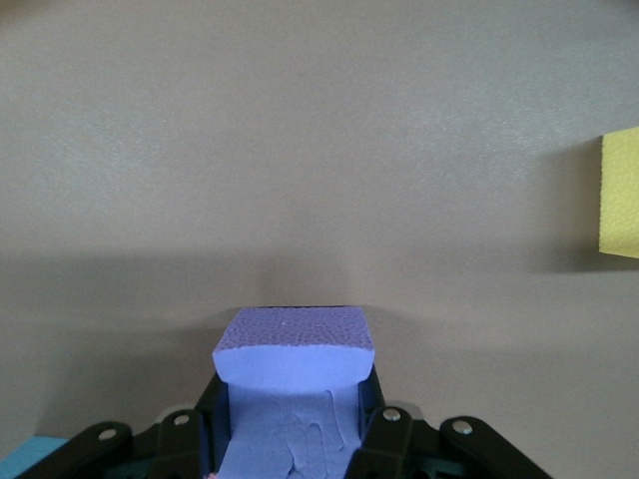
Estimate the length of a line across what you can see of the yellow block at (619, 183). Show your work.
Actual span: about 5.9 cm
Edges: (619, 131), (619, 254)
Apparent span = 254 - 131 = 123 px
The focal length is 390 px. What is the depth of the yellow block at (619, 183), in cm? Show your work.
Distance = focal length * actual span / apparent span = 390 * 5.9 / 123 = 18.7 cm
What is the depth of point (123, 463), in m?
0.10
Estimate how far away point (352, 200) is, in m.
0.20
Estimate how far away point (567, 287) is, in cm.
20.0
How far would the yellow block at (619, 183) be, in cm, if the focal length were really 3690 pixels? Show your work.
Distance = focal length * actual span / apparent span = 3690 * 5.9 / 123 = 177.0 cm
